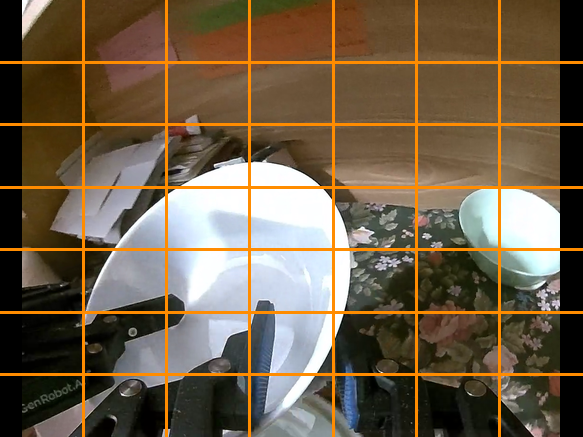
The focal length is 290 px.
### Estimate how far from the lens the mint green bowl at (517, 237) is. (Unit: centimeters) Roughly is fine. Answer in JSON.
{"answer_cm": 27}

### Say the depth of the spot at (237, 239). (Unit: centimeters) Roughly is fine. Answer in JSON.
{"answer_cm": 17}

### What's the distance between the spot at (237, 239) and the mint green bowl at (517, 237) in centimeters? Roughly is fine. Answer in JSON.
{"answer_cm": 32}

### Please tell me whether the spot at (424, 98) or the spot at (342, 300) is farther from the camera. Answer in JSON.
{"answer": "spot at (424, 98)"}

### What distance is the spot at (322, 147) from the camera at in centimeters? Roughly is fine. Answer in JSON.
{"answer_cm": 36}

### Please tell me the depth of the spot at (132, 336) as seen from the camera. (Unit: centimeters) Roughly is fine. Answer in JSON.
{"answer_cm": 12}

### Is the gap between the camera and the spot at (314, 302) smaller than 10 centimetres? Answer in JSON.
{"answer": false}

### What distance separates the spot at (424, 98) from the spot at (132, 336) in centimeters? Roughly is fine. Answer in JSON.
{"answer_cm": 33}

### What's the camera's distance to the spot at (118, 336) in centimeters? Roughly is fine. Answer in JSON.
{"answer_cm": 11}

